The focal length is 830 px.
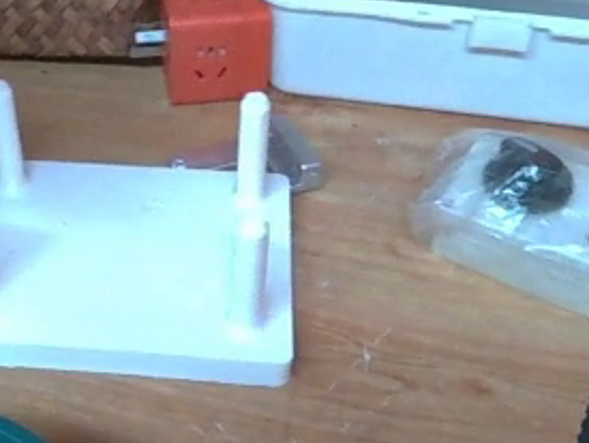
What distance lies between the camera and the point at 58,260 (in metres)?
0.372

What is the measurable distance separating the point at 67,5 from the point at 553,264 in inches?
11.89

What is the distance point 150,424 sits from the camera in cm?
33.3

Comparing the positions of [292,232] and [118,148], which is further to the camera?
[118,148]

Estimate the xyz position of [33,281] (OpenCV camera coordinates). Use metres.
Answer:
(-0.116, 0.027, 0.361)

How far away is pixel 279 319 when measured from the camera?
14.14 inches

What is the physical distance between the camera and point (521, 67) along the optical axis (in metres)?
0.476

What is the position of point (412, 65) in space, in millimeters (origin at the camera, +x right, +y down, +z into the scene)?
(67, -90, 483)

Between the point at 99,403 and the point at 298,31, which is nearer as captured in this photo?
the point at 99,403

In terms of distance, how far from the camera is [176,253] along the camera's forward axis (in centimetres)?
38.2

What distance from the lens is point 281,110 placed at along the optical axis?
0.498 metres

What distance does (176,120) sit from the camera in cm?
48.3

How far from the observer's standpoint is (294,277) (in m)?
0.401

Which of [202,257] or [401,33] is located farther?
[401,33]

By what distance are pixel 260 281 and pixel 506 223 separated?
0.120 metres

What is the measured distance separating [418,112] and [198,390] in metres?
0.239

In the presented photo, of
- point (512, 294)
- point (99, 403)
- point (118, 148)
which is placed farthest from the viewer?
point (118, 148)

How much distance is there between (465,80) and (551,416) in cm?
20.5

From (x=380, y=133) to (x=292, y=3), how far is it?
92mm

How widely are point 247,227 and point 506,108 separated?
0.791 ft

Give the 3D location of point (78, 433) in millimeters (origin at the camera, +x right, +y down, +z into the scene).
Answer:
(-85, 83, 327)

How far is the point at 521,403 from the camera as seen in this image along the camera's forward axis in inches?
14.20

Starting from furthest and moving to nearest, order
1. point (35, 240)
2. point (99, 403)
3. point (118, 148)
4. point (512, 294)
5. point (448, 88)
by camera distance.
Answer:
point (448, 88), point (118, 148), point (512, 294), point (35, 240), point (99, 403)
